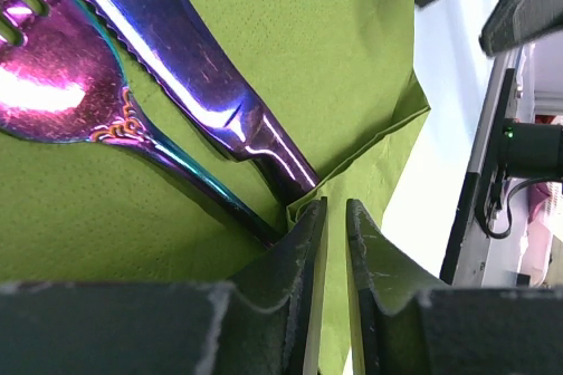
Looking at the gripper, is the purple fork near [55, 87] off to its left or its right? Left
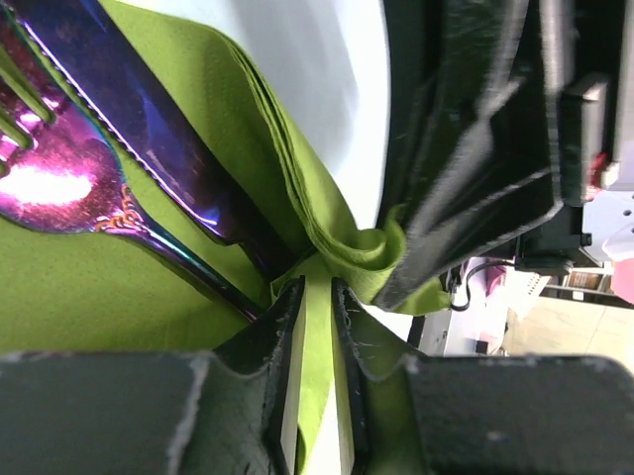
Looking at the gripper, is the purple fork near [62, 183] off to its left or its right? Left
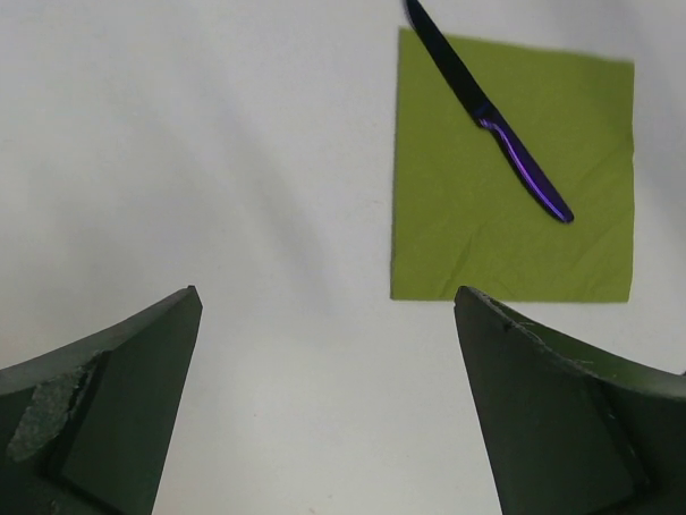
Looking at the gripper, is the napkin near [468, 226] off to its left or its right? Right
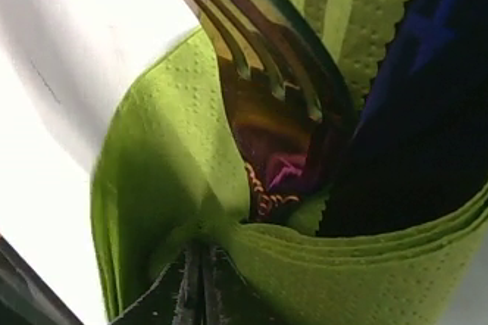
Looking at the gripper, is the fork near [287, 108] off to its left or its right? Right
